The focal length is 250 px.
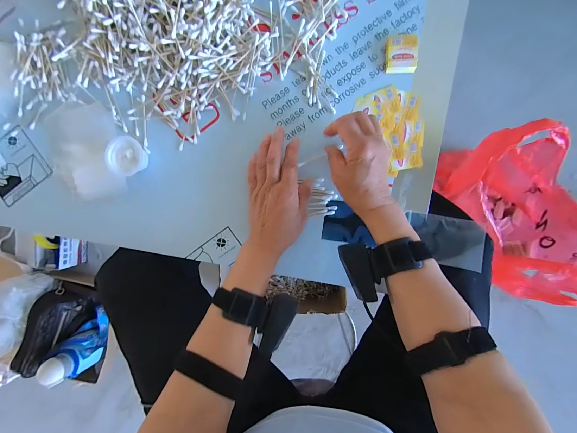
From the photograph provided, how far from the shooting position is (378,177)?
0.292 m

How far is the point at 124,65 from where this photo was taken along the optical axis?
1.161 feet

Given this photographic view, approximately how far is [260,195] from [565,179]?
1.060m

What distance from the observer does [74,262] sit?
0.815 metres

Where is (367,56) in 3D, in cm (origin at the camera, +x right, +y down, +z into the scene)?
(11.3, -23.0, 35.5)

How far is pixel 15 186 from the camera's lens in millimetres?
384

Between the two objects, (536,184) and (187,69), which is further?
(536,184)

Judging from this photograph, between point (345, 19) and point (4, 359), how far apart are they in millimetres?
1201

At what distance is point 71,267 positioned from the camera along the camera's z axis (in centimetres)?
80.5

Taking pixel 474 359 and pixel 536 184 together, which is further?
pixel 536 184

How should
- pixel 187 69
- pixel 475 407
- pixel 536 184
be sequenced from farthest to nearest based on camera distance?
pixel 536 184, pixel 187 69, pixel 475 407

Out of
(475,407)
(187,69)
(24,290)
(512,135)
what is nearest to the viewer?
(475,407)

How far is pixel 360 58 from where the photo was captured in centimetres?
35.6

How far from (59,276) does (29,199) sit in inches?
21.86

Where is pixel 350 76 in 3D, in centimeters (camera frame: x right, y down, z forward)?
(9.0, -20.3, 35.7)

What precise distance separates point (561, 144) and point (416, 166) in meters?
0.404

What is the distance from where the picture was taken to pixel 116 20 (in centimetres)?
32.4

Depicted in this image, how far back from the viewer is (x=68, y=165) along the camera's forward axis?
0.370 metres

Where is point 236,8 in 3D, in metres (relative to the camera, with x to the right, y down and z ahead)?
(-0.070, -0.278, 0.332)

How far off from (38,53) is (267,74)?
13.00 inches

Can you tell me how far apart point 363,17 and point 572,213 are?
2.311 feet

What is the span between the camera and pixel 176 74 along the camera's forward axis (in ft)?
1.130

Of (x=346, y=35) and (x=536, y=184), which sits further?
(x=536, y=184)
